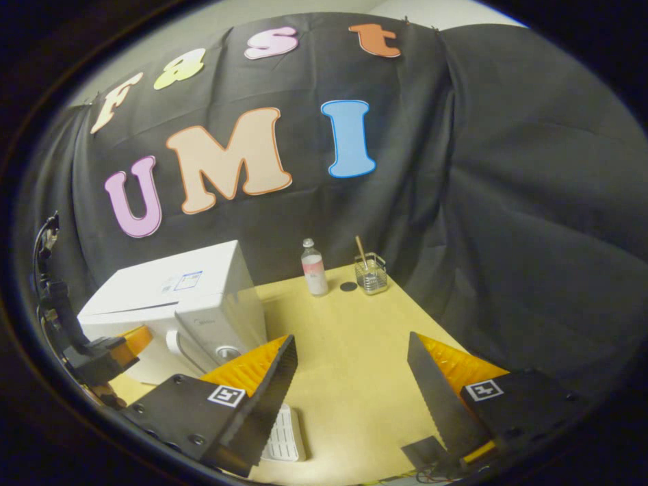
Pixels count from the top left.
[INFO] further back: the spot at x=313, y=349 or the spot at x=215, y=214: spot at x=215, y=214
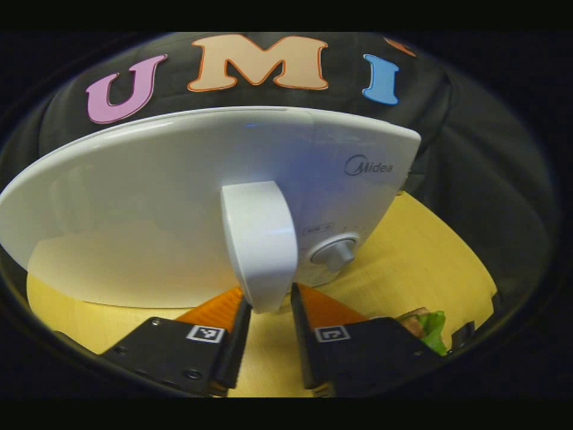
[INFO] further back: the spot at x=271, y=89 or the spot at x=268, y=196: spot at x=271, y=89
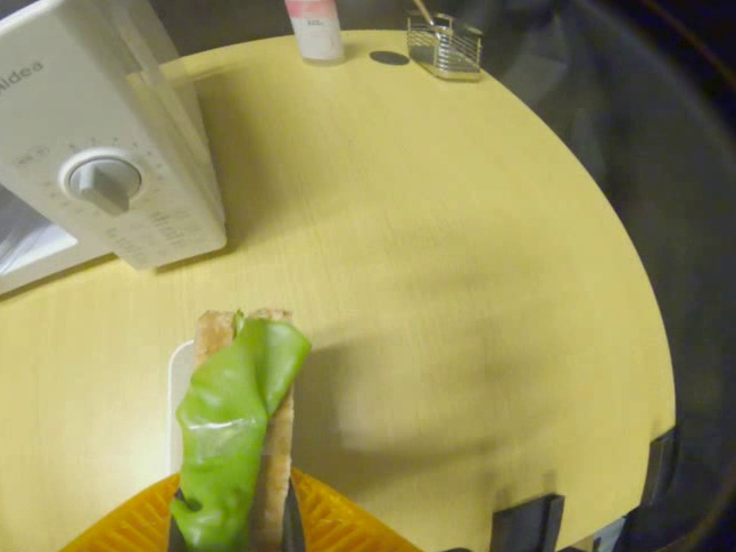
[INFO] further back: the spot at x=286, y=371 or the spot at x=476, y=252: spot at x=476, y=252
